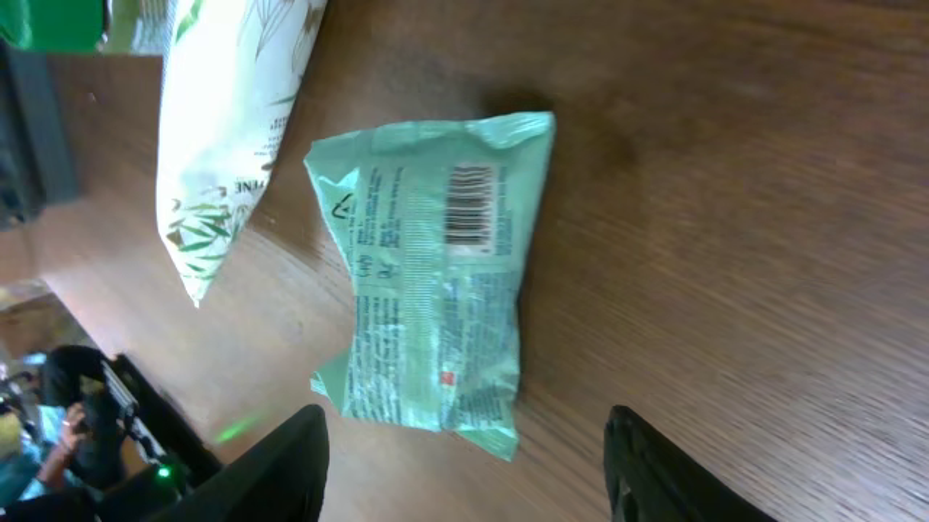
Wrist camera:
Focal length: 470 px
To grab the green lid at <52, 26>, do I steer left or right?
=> My answer: left.
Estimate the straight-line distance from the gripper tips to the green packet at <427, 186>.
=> That's about 71 mm.
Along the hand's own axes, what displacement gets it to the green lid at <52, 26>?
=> Move the gripper 145 mm left, 78 mm up and 112 mm forward.
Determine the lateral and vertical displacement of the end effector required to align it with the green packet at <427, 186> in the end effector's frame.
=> It's 10 mm left and 34 mm up.
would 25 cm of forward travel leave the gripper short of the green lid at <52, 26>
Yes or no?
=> no
